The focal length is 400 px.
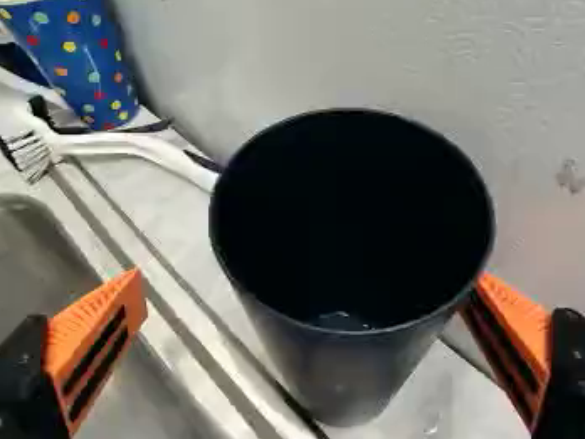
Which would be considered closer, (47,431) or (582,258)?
(47,431)

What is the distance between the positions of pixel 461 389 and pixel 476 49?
20.2 centimetres

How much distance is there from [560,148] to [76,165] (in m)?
0.395

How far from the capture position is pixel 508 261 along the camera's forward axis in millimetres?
180

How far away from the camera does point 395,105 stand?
172 mm

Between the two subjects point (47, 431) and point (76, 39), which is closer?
point (47, 431)

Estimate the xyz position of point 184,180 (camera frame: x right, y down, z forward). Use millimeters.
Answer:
(-97, -36, 362)

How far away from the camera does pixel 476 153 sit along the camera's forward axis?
0.510 feet

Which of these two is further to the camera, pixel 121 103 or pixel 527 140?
pixel 121 103

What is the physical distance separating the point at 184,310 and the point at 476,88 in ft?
0.776

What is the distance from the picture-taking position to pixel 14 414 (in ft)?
0.362

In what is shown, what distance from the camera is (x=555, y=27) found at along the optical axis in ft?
0.352

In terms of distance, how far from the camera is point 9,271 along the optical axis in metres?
0.426

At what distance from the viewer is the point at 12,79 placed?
0.378 m

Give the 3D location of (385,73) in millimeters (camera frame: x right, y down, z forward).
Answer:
(40, -62, 165)

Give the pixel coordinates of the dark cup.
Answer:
[343,377]

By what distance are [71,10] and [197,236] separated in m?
0.210

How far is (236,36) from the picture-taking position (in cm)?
23.4
